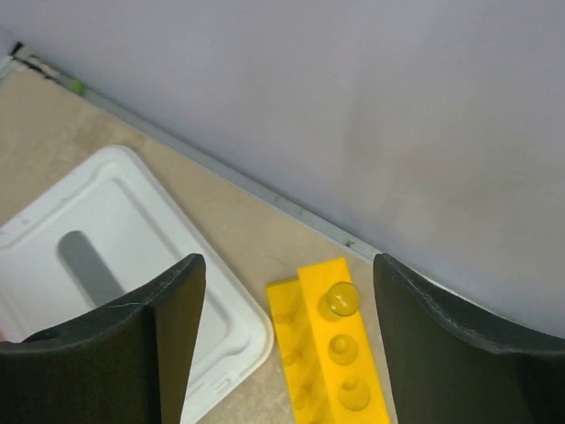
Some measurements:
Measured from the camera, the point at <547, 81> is 0.170 meters away.
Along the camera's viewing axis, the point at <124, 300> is 0.099 meters out.
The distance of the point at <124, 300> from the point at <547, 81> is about 0.188 meters.
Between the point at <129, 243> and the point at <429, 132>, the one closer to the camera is the point at <429, 132>.
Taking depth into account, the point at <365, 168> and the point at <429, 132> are 0.081 meters apart.
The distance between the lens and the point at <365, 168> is 0.317 meters.
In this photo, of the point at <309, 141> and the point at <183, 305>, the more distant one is the point at <309, 141>.
